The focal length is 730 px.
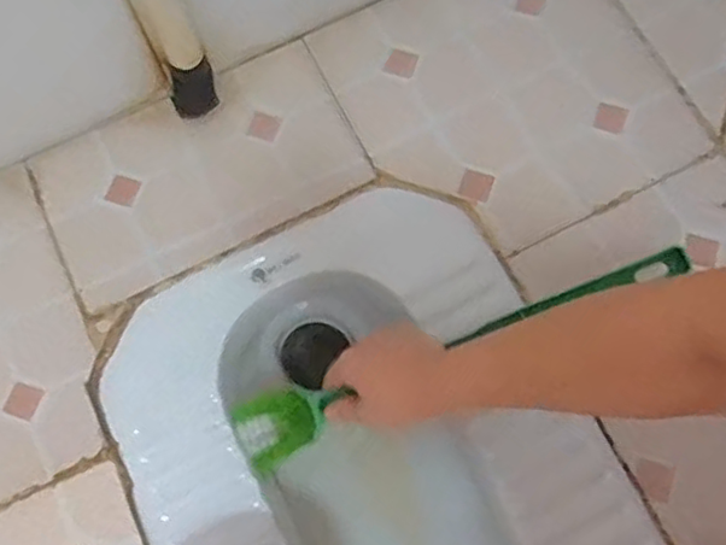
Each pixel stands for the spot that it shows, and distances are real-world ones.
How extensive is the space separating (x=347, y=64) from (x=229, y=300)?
265 millimetres

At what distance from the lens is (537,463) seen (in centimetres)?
62.3

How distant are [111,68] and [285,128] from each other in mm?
181

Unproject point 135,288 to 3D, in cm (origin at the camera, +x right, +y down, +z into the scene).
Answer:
(-21.0, 1.5, 67.5)

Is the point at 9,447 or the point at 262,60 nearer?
the point at 9,447

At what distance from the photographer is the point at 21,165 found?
2.326ft

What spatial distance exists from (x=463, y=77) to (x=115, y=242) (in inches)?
14.71

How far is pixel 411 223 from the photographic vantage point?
2.265 feet

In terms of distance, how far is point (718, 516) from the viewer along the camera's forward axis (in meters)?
0.586

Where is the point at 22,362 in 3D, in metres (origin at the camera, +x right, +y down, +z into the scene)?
(-0.303, 0.080, 0.651)

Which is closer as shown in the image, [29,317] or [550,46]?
[29,317]

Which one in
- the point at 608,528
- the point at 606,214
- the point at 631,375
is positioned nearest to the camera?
the point at 631,375

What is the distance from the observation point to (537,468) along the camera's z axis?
24.52 inches

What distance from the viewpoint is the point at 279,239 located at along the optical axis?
693 millimetres

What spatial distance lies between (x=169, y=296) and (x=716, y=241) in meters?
0.504

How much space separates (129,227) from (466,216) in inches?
12.50

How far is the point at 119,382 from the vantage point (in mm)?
650

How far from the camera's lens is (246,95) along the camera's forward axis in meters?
0.731

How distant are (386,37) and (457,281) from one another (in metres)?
0.266

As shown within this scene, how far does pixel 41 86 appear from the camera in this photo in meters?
0.711

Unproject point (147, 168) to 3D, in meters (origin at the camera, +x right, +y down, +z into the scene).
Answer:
(-0.209, -0.101, 0.710)

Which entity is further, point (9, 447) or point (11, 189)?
point (11, 189)

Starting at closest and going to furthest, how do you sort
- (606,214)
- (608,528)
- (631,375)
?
(631,375) < (608,528) < (606,214)
